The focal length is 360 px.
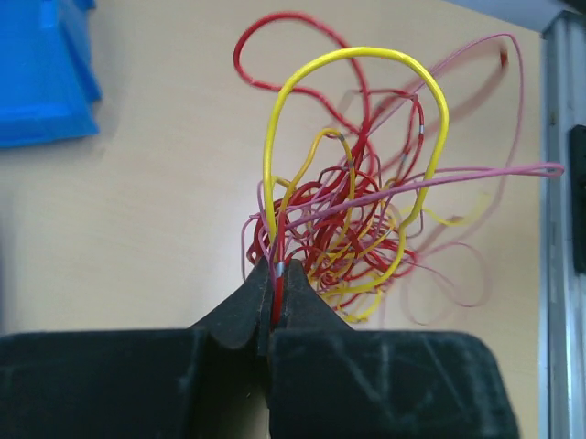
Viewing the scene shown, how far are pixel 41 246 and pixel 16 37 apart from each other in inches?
9.47

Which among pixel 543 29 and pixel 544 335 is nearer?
pixel 544 335

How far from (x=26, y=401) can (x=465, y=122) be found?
489 millimetres

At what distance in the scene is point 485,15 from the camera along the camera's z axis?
0.54 m

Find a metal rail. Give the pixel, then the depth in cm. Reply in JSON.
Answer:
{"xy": [561, 228], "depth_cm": 39.1}

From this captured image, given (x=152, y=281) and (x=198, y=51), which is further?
(x=198, y=51)

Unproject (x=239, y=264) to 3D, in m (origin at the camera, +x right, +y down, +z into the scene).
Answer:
(-0.052, 0.037, 0.331)

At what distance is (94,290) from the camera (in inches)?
11.96

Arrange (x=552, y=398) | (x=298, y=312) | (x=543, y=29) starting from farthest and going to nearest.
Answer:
(x=543, y=29) → (x=552, y=398) → (x=298, y=312)

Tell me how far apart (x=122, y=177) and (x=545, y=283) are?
1.453 feet

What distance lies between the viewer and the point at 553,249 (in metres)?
0.39

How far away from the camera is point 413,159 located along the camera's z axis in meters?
0.40

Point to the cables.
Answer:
(352,224)

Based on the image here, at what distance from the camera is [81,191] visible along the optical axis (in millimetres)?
333

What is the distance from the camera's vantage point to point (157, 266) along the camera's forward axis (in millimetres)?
319

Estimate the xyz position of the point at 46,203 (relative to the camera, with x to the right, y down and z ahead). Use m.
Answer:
(-0.228, -0.019, 0.324)

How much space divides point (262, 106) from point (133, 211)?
0.585ft

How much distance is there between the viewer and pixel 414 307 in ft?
1.12

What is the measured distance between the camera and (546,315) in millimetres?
360
